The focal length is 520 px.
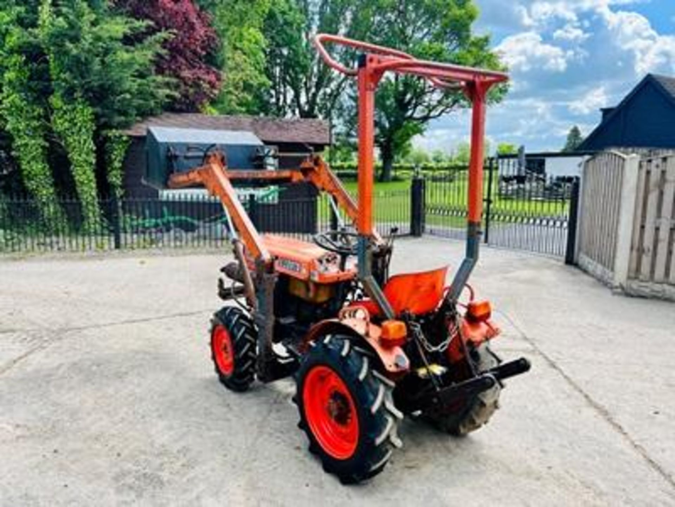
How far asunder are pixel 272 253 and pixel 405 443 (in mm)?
1605

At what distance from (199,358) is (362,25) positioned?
2917cm

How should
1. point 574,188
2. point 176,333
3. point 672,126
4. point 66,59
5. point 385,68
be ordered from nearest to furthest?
point 385,68, point 176,333, point 574,188, point 66,59, point 672,126

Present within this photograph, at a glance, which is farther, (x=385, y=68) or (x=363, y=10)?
(x=363, y=10)

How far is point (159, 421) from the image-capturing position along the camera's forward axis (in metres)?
3.61

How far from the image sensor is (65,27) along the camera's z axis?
35.7ft

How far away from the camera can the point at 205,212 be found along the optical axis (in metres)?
12.7

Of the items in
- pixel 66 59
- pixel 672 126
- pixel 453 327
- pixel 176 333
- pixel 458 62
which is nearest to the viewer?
pixel 453 327

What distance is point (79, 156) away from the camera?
12.1m

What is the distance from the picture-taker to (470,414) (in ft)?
10.8

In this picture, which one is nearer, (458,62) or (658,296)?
(658,296)

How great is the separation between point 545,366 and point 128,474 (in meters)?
3.49

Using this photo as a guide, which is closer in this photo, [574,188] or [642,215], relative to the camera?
[642,215]

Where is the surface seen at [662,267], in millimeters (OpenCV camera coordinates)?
(4281, 188, 6902)

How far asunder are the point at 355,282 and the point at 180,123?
11.2 m

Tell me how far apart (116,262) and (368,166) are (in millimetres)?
8019

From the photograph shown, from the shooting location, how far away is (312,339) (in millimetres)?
3266

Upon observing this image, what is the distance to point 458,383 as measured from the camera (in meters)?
2.95

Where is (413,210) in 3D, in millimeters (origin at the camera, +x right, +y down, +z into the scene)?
(1856, -1054, 12719)

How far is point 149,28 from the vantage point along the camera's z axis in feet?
44.8

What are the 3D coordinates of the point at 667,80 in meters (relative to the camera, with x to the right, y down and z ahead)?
(14.61, -7.64, 23.17)

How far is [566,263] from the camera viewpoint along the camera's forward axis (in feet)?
30.4

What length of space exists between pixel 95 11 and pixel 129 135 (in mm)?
2812
